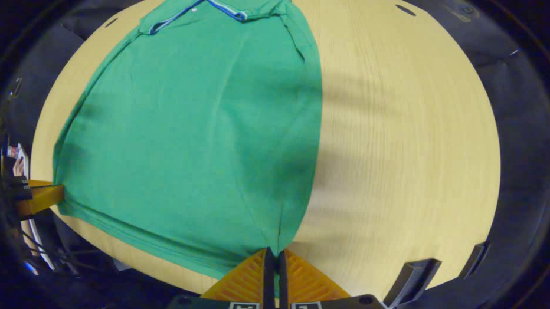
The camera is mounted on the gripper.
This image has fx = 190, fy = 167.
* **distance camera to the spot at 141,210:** 15.3 cm
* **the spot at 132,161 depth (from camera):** 15.8 cm
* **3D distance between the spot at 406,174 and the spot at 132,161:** 28.0 cm
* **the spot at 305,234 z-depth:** 14.6 cm
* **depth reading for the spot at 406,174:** 15.0 cm
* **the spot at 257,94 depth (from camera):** 16.1 cm
